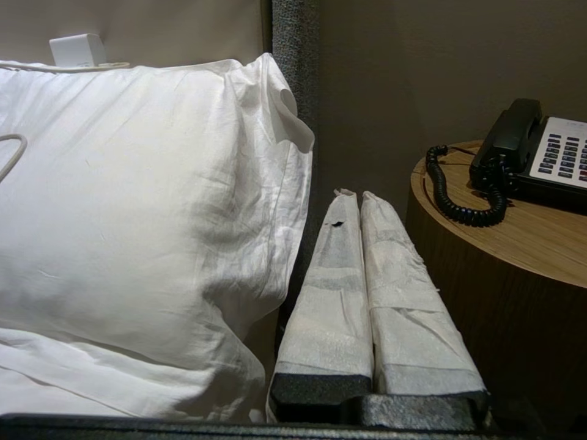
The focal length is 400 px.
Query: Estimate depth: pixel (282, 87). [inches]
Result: 17.9 inches.
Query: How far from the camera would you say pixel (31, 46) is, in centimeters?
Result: 59.6 centimeters.
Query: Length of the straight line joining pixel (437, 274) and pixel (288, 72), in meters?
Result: 0.303 meters.
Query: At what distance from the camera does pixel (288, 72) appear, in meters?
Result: 0.496 meters.
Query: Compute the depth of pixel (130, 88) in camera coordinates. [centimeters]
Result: 45.9 centimeters.
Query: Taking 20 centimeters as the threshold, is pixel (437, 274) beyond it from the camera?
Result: Yes.
